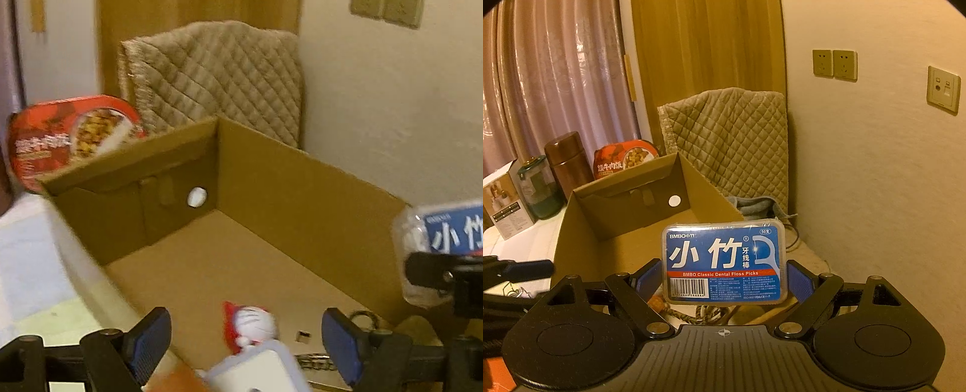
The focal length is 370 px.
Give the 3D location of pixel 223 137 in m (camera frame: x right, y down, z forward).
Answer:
(-0.020, -0.066, 0.418)

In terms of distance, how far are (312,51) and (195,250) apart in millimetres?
639

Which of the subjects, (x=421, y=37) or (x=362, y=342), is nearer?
(x=362, y=342)

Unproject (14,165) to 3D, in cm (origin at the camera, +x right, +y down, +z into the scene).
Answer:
(-32.7, -4.9, 46.7)

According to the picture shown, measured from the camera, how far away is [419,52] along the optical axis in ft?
2.146

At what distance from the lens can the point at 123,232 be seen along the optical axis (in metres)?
0.380

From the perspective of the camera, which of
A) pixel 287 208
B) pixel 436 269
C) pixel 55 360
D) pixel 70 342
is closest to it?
pixel 55 360

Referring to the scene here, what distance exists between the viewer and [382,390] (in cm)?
6.6

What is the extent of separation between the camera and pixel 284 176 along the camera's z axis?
14.70 inches

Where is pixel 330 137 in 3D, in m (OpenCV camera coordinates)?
(0.217, -0.148, 0.897)

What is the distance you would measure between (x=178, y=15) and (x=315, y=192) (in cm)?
46.3

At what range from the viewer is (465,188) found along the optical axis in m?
0.671

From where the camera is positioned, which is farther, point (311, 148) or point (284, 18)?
point (311, 148)

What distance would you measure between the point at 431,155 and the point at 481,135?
0.414 feet

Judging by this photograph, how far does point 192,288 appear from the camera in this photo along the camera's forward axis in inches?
14.43

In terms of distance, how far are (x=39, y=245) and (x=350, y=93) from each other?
2.316ft

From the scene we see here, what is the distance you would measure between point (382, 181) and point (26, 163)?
725mm

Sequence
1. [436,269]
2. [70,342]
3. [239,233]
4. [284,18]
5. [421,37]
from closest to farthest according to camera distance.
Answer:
[436,269] → [70,342] → [239,233] → [421,37] → [284,18]

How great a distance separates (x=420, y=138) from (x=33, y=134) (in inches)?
28.12

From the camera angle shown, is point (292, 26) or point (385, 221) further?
point (292, 26)

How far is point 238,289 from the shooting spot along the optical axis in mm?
371

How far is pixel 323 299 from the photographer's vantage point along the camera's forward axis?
0.362 meters

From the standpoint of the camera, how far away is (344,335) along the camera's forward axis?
0.112 meters
